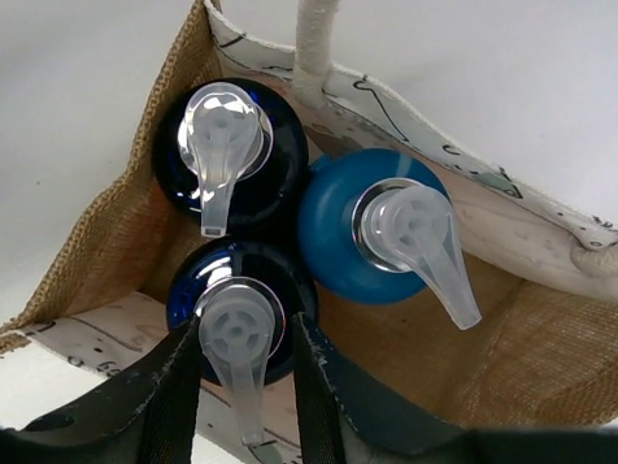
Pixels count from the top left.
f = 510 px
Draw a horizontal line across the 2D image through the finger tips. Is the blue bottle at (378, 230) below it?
no
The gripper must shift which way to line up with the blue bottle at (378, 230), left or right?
right
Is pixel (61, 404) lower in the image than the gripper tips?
yes
